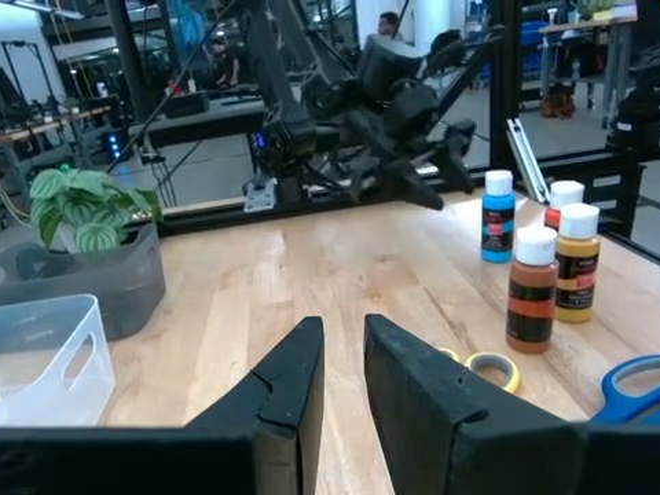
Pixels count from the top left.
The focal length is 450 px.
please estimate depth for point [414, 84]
0.545 metres.
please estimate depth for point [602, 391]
0.319 metres.
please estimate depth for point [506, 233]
0.503 metres.
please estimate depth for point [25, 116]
3.741 metres.
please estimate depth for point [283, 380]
0.071 metres.
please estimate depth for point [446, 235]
0.602 metres.
